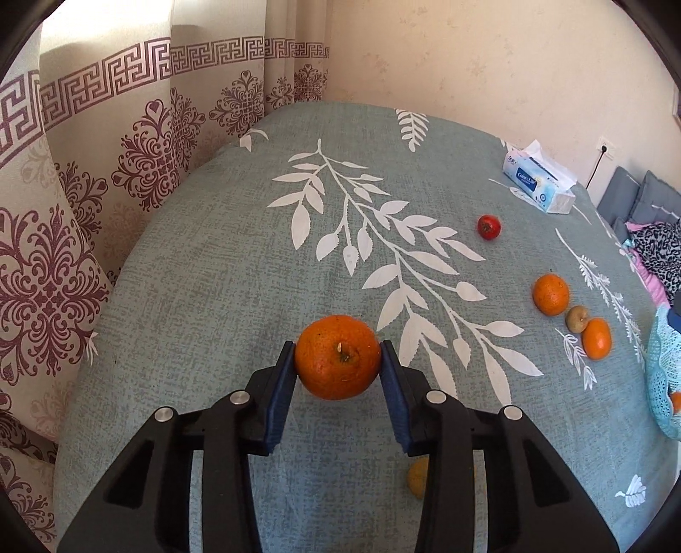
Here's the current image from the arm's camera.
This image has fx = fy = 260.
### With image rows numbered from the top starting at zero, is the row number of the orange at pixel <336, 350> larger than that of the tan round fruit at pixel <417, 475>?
no

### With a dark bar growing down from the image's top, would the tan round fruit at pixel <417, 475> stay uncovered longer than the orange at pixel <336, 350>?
yes

